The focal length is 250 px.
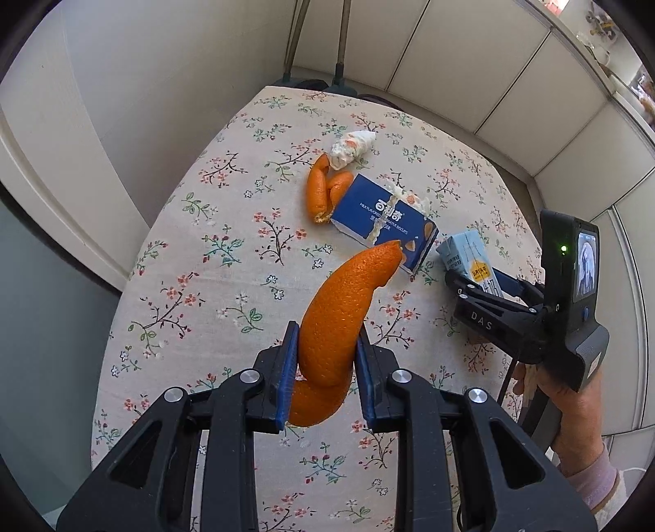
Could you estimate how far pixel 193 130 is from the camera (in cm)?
39.8

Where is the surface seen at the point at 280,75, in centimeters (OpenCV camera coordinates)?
(-16.1, -66.4, 67.6)

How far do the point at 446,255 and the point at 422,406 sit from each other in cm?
22.3

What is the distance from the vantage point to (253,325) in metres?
0.20

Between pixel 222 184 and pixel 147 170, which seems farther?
pixel 147 170

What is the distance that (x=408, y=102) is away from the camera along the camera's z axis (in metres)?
0.79

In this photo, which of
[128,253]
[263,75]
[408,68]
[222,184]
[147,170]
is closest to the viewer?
[128,253]

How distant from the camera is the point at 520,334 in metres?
0.14

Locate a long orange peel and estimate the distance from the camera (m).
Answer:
(340, 311), 0.106 m

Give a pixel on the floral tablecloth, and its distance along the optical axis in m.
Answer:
(213, 295), 0.199 m

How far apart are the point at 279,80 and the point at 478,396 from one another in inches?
34.64

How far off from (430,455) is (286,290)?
185 millimetres

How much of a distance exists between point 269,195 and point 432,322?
0.21 m

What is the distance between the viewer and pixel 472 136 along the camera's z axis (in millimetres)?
829

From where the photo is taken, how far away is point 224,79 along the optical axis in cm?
41.0

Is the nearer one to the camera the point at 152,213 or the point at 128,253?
the point at 128,253

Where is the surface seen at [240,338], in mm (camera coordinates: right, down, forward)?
(-70, 58, 192)

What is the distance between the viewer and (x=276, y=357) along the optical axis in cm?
8.8

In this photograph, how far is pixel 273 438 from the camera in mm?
167
